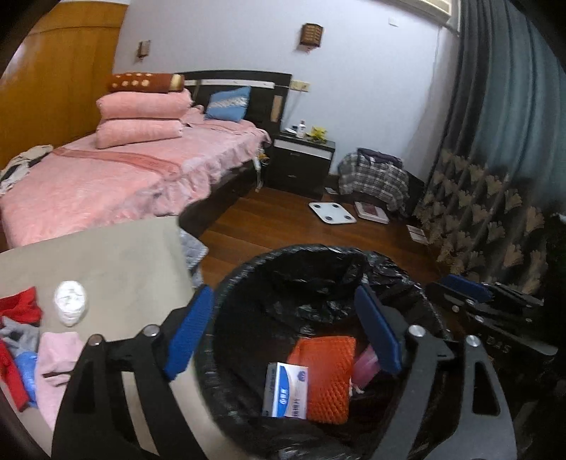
> The black liner @ (318, 253) is how far from the camera? Use mm. Format: JSON
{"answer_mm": 355}
> The spot at pixel (214, 172) — depth? Use mm. Format: JSON
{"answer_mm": 1116}
> Length of the straight line joining the beige table @ (124, 261) and the black liner @ (318, 253)? Use mm. Format: JSON
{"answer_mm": 320}
> What's the camera's distance to the beige table @ (124, 261)? Use mm. Format: JSON
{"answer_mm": 273}
